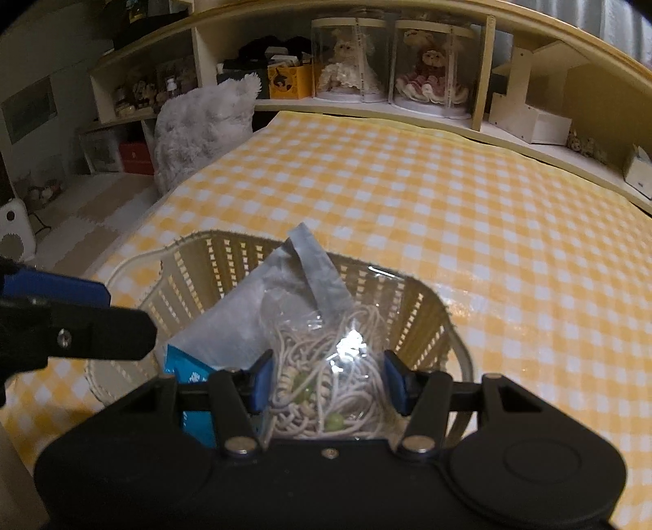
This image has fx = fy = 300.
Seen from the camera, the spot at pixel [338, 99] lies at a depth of 626 mm.
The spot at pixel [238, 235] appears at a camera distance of 198 mm.
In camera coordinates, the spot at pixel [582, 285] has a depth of 281 mm.
